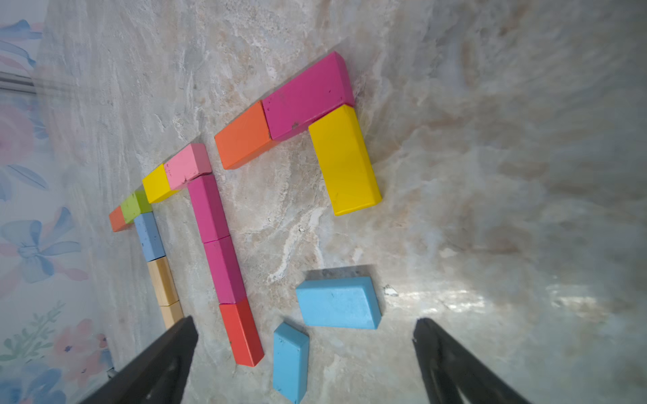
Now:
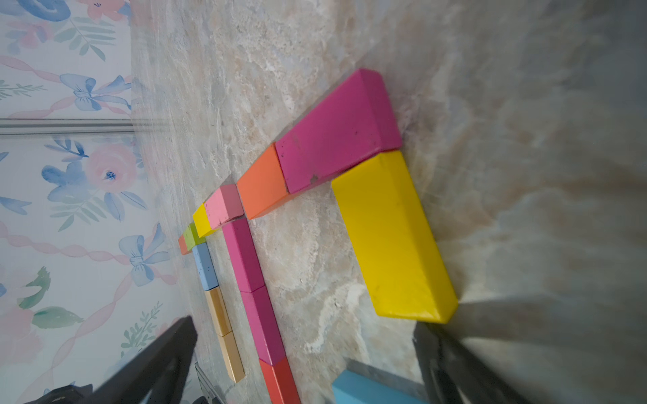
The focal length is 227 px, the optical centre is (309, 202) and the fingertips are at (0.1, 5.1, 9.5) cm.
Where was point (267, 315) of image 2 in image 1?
[231, 261]
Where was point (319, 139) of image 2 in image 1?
[302, 96]
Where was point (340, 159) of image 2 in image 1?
[316, 109]
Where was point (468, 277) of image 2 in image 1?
[387, 182]
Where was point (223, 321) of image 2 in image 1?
[170, 290]
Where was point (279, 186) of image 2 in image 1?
[262, 135]
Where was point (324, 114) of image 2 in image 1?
[307, 78]
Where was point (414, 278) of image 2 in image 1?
[360, 181]
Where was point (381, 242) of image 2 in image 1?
[341, 163]
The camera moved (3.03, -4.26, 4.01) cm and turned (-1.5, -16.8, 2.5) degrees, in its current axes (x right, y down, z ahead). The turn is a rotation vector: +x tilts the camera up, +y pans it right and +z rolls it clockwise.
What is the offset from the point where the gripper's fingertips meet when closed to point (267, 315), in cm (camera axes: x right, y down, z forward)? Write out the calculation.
Same point in image 1: (231, 261)
Lens distortion: small
With the camera's turn undone = (231, 261) rotated by (1.5, 16.8, -2.5) degrees = (303, 254)
Parallax in y = 254 − 315 = -61 px
Pixels from centre = 254 − 202 = 52 px
Depth = (focal length × move down − pixels from centre × move ahead) / parallax = (227 × (-4.26) − 52 × 4.01) / (-61) = (-967.02 − 208.52) / (-61) = -1175.54 / (-61) = 19.3 cm
Right of the camera ≈ -3.6 cm
Down from the camera ≈ 9.0 cm
From the fingertips = (right, down, depth) − fingertips = (-3.6, 9.0, 19.3) − (0.1, 5.1, 9.5) = (-3.7, 3.9, 9.8) cm
Is that point where the fingertips would close? no
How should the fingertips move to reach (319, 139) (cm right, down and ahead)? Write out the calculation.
Same point in image 1: (302, 96)
Lens distortion: small, but non-square pixels can throw off triangulation
Depth by eye ≈ 10.1 cm
Right of the camera ≈ 0.5 cm
Down from the camera ≈ -2.6 cm
From the fingertips = (right, down, depth) − fingertips = (0.5, -2.6, 10.1) − (0.1, 5.1, 9.5) = (0.4, -7.7, 0.6) cm
Is that point where the fingertips would close? no
